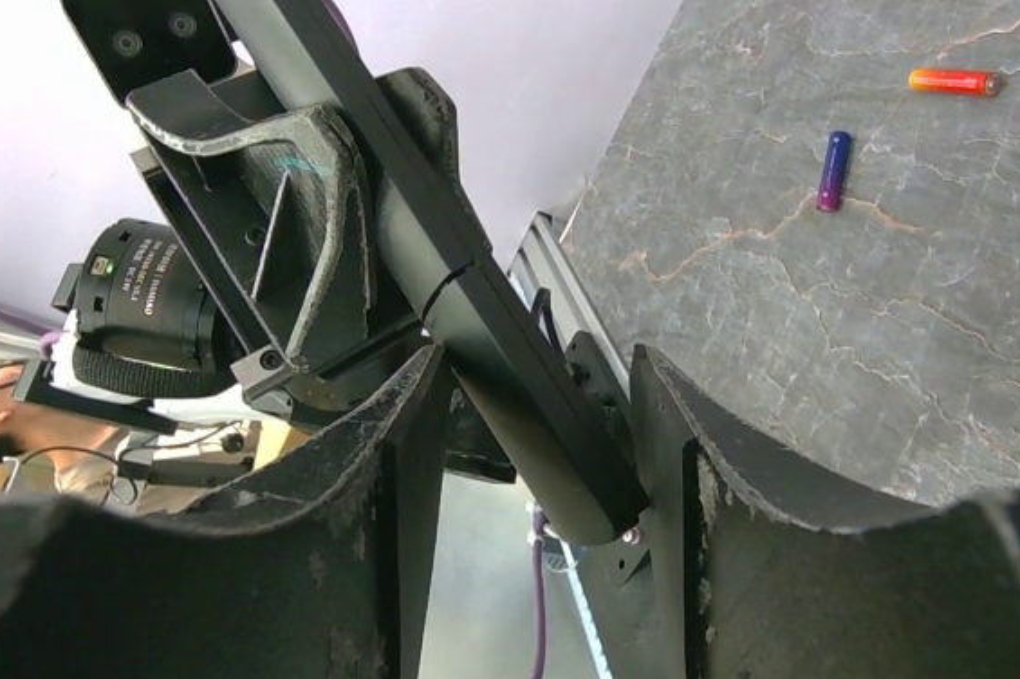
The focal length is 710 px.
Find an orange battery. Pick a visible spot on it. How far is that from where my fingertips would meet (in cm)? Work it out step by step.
Where the fingertips would meet: pixel (538, 362), depth ~ 14.9 cm
Orange battery: pixel (979, 83), depth ~ 30.4 cm
Ahead = object depth - fingertip depth = 30.4 - 14.9 = 15.5 cm
Right of the fingertips ~ 18.9 cm
Down from the fingertips ~ -10.2 cm
Straight-line distance = sqrt(ahead**2 + right**2 + down**2) = sqrt(15.5**2 + 18.9**2 + (-10.2)**2) = 26.5 cm
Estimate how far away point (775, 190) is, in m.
0.417
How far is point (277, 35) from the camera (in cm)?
14.3
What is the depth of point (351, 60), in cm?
13.7
